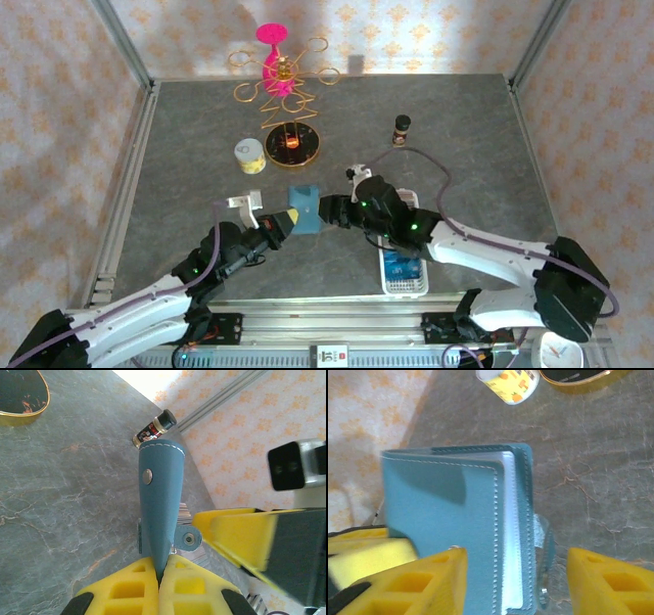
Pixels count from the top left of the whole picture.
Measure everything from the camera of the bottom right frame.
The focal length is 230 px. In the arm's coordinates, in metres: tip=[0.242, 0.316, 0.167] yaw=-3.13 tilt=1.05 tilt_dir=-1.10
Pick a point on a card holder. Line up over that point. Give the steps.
Card holder: pixel (444, 515)
Going straight down, the gripper lands at: (620, 569)
Offset right in the image ≈ -0.038 m
Offset up in the image ≈ 0.021 m
Image right, in the arm's axes = (cos(yaw), sin(yaw)) = (cos(-3.13), sin(-3.13)) = (-1.000, -0.012)
Image up, in the arm's axes = (-sin(yaw), cos(yaw)) = (0.012, -1.000)
Move = offset right × image right + offset up × image up = -0.038 × (-1.000, -0.012) + 0.021 × (0.012, -1.000) = (0.038, -0.021) m
New position = tip + move = (0.242, 0.316) + (0.038, -0.021) = (0.280, 0.295) m
Distance to move = √(0.038² + (-0.021)²) = 0.043 m
Already lined up (within 0.02 m)? 0.043 ≥ 0.02, so no
